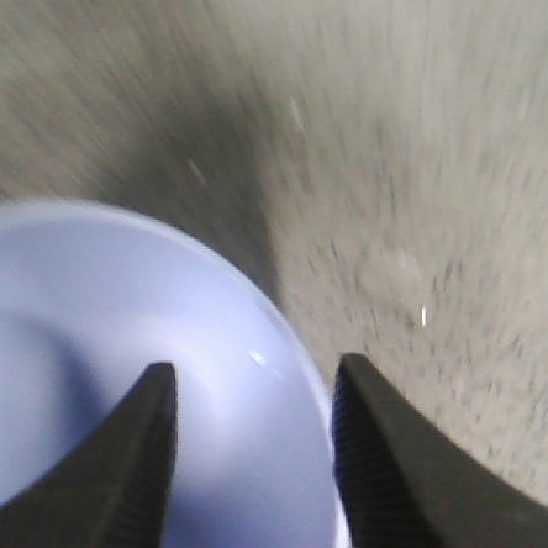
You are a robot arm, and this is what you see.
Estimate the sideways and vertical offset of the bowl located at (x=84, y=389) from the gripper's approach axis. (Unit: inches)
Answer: left 2.6 in and down 2.5 in
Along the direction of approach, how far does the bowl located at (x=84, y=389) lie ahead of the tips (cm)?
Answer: around 10.0 cm
